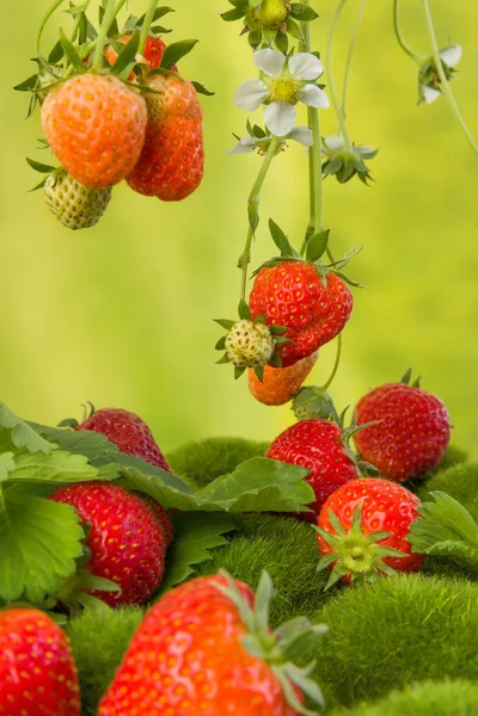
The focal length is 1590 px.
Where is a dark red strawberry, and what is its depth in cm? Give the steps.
Position in the image: (120, 539)
Edges: (89, 482), (148, 597)
Size in the image = √((148 - 89)² + (597 - 482)²) = 129 px
True size ≈ 3.8 cm
Distance = focal length · true size / size in the image = 1590 · 3.8 / 129 = 46.8 cm
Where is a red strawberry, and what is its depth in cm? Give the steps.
Position in the image: (170, 141)
Edges: (165, 201), (176, 78)
Size in the image = √((176 - 165)² + (201 - 78)²) = 123 px
True size ≈ 3.7 cm
Distance = focal length · true size / size in the image = 1590 · 3.7 / 123 = 47.8 cm
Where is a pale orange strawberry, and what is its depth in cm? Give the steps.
Position in the image: (96, 128)
Edges: (79, 75), (112, 184)
Size in the image = √((112 - 79)² + (184 - 75)²) = 114 px
True size ≈ 3.2 cm
Distance = focal length · true size / size in the image = 1590 · 3.2 / 114 = 44.6 cm
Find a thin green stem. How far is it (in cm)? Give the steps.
Position in the image: (255, 211)
Edges: (241, 297), (273, 137)
Size in the image = √((273 - 241)² + (297 - 137)²) = 163 px
True size ≈ 5.3 cm
Distance = focal length · true size / size in the image = 1590 · 5.3 / 163 = 51.7 cm
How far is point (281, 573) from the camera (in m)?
0.49
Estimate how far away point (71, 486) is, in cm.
48.3
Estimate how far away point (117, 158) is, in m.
0.45
